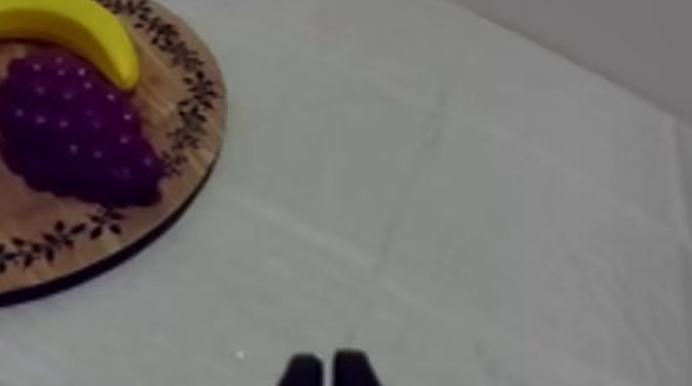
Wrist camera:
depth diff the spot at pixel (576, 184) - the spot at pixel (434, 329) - 5.2 inches
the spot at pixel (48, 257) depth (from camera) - 11.2 inches
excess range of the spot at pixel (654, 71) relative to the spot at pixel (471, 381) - 10.8 inches
